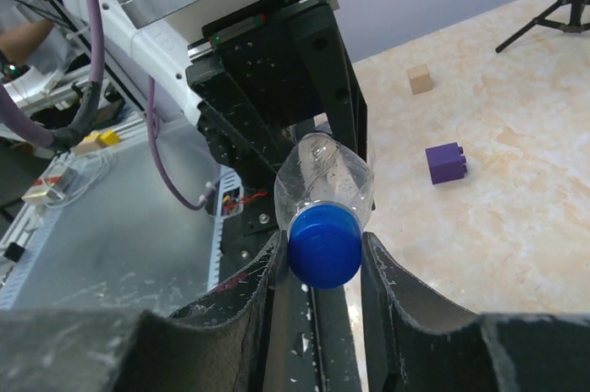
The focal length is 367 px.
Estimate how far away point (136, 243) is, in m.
0.550
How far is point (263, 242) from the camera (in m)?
0.465
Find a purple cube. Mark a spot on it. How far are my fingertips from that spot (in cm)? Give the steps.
Where the fingertips would meet: pixel (327, 242), depth: about 14.9 cm
Purple cube: pixel (446, 163), depth: about 42.1 cm
Forward = object depth - fingertip depth = 42.1 - 14.9 = 27.2 cm
Right of the fingertips: about 12.9 cm
Down from the fingertips: about -5.3 cm
Total distance = sqrt(forward^2 + right^2 + down^2) = sqrt(27.2^2 + 12.9^2 + (-5.3)^2) = 30.6 cm
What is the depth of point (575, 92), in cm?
46.9
